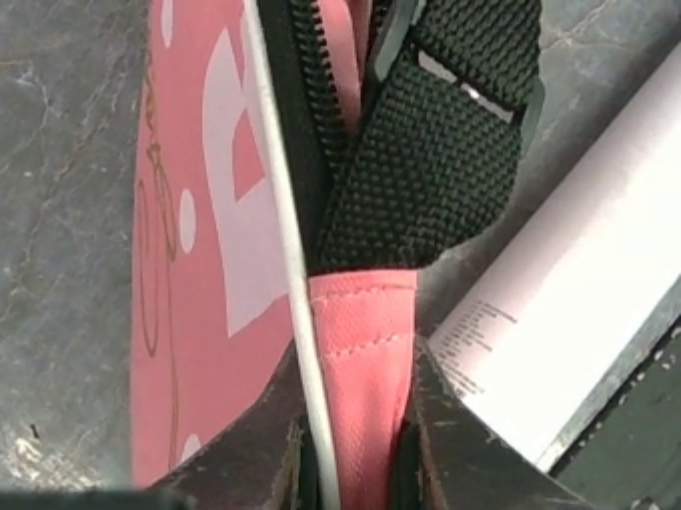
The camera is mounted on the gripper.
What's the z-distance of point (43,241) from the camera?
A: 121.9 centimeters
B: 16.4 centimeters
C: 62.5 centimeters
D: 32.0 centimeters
D
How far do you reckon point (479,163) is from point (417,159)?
0.9 centimeters.
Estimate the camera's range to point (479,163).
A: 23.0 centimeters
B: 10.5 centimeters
B
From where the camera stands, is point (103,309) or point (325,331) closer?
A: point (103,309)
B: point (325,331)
B
